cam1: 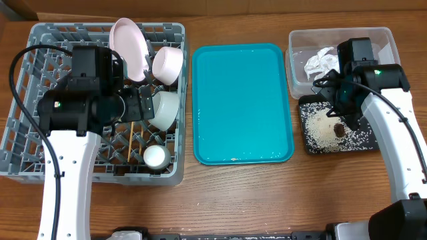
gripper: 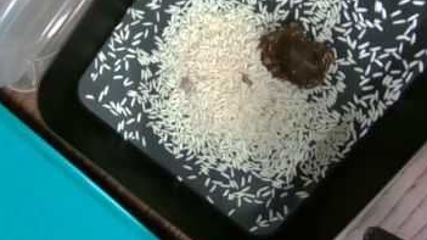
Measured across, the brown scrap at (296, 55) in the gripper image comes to 3.0 cm.
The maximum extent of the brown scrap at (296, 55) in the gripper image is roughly 4.5 cm.
